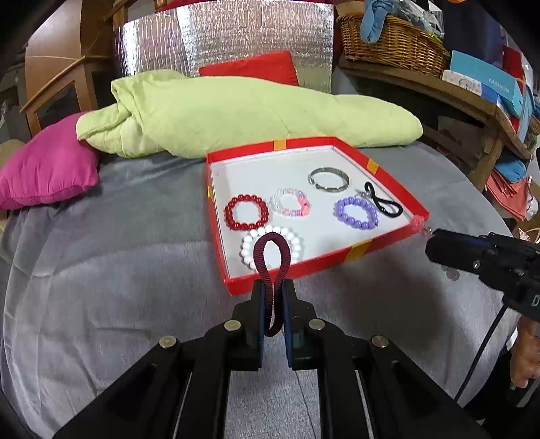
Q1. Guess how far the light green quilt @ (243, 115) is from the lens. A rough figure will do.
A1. Its depth is about 0.34 m.

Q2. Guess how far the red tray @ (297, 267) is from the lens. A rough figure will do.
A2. Its depth is about 0.19 m.

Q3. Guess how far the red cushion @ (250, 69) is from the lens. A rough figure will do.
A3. Its depth is about 0.68 m.

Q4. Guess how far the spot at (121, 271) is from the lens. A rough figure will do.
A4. Its depth is about 0.21 m.

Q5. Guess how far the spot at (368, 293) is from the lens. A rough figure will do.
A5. Its depth is about 0.18 m.

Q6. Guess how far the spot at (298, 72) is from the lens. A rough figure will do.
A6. Its depth is about 0.75 m.

